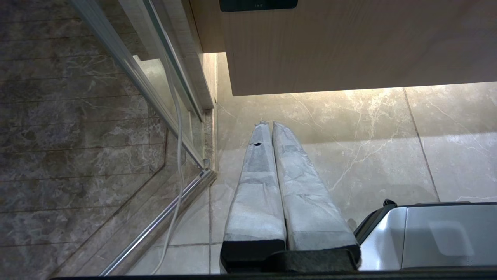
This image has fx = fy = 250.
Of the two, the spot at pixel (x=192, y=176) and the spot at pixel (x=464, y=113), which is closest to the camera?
The spot at pixel (x=192, y=176) is nearer.
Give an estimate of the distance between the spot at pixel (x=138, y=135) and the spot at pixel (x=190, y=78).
~24.4 centimetres
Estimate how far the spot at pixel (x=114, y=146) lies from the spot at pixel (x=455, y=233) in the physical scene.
About 74.1 centimetres apart.
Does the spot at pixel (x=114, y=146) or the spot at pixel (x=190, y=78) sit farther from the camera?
The spot at pixel (x=114, y=146) is farther.
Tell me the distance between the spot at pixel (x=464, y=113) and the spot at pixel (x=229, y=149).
They're about 69.3 centimetres apart.
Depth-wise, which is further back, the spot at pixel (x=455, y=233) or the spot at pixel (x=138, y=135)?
That would be the spot at pixel (x=138, y=135).
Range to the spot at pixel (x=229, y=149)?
Close to 69.1 centimetres.
